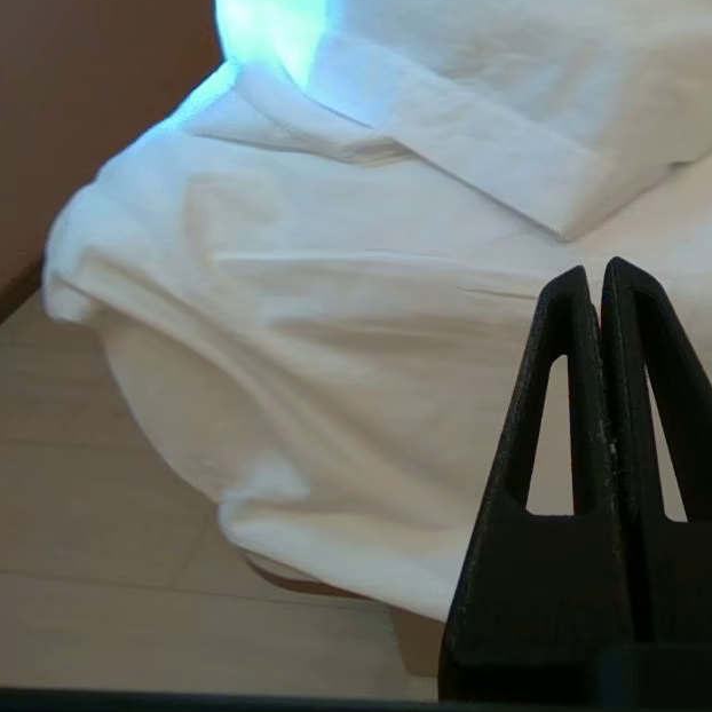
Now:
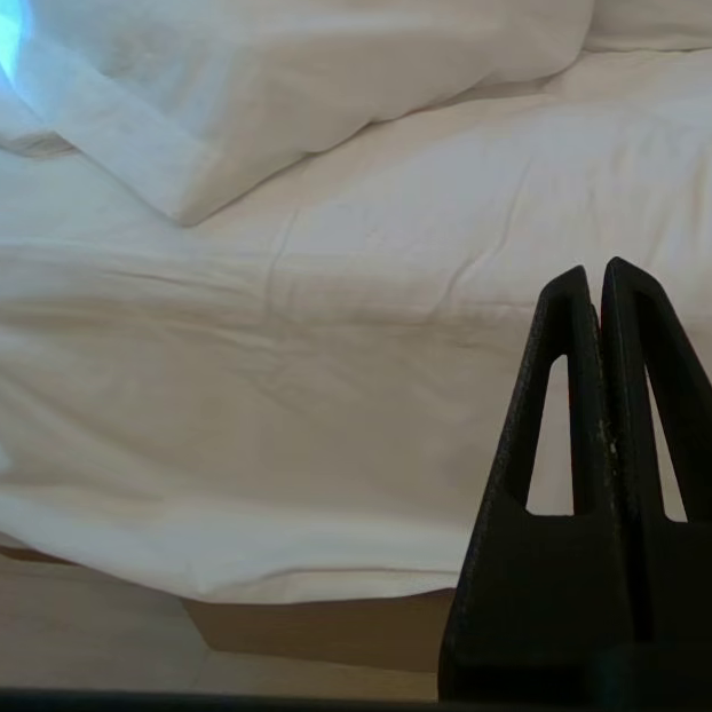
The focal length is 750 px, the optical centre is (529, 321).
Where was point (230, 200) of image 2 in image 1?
[609, 214]
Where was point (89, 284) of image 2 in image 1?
[447, 303]
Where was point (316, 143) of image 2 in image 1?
[691, 152]
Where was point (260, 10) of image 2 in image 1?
[649, 8]
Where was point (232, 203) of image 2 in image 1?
[609, 216]
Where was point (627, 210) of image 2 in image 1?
out of view
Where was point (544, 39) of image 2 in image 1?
out of view
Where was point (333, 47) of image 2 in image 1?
out of view
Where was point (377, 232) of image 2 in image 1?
out of view
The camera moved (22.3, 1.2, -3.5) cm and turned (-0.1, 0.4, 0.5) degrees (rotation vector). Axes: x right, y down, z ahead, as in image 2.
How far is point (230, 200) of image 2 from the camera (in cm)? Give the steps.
Same point in image 1: (609, 214)
Lens distortion: small
Corrected for the turn = (609, 214) rotated by (0.1, -0.4, -0.5) degrees = (603, 212)
Disparity in x = 603 − 230 = 373 px
Pixels from centre = 603 − 529 = 74 px
Depth = (focal length × move right − pixels from centre × move ahead) / disparity = (750 × 22.3 − 74 × (-3.5)) / 373 = (16725 − (-259)) / 373 = 16984 / 373 = 45.5 cm
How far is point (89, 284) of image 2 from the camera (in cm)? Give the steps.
Same point in image 1: (447, 303)
Lens distortion: small
Corrected for the turn = (447, 303) rotated by (0.1, -0.4, -0.5) degrees = (442, 302)
Disparity in x = 442 − 89 = 353 px
Pixels from centre = 442 − 529 = -87 px
Depth = (focal length × move right − pixels from centre × move ahead) / disparity = (750 × 22.3 − (-87) × (-3.5)) / 353 = (16725 − 304.5) / 353 = 16420.5 / 353 = 46.5 cm
